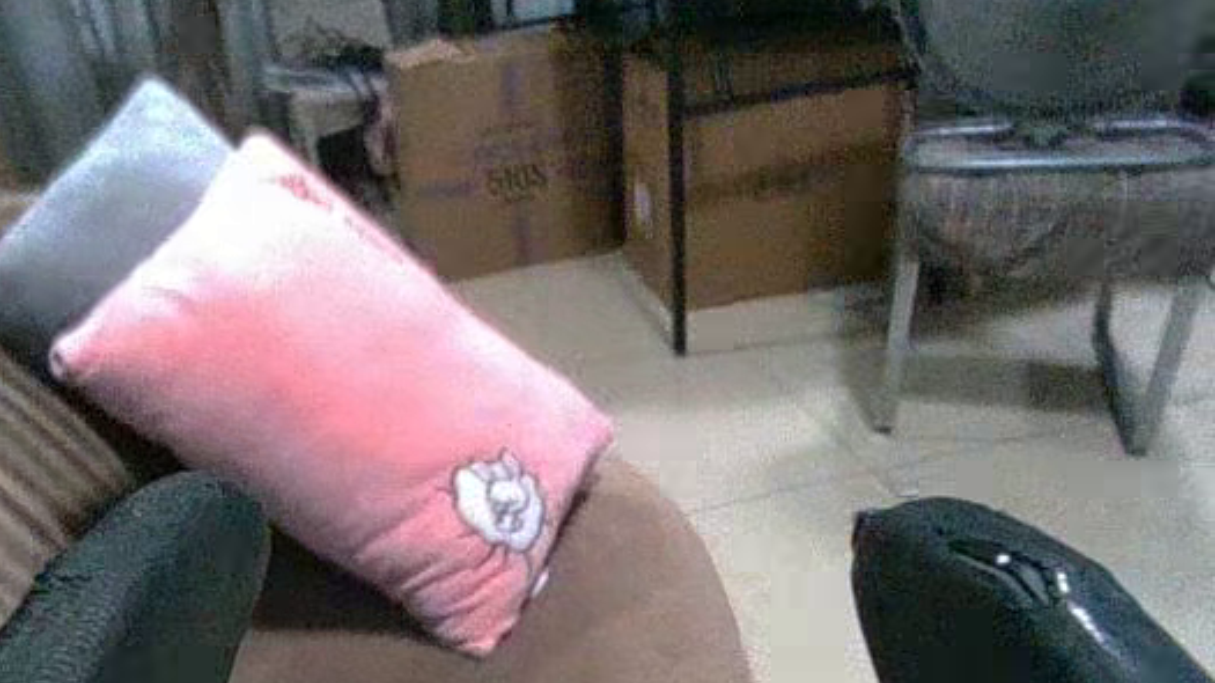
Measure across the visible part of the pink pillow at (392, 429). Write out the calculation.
Real size: about 35.9 cm
Edge pixels: (158, 254), (551, 548)
Size in pixels = sqrt((551 - 158)^2 + (548 - 254)^2) = 491 px
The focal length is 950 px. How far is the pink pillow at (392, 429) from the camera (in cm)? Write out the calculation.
Distance = focal length * real size / size in pixels = 950 * 35.9 / 491 = 69.5 cm
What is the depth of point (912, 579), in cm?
8.7
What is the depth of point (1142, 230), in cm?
127.9
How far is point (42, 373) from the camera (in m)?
0.780
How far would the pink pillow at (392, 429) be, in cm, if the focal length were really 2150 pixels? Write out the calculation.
Distance = focal length * real size / size in pixels = 2150 * 35.9 / 491 = 157.2 cm
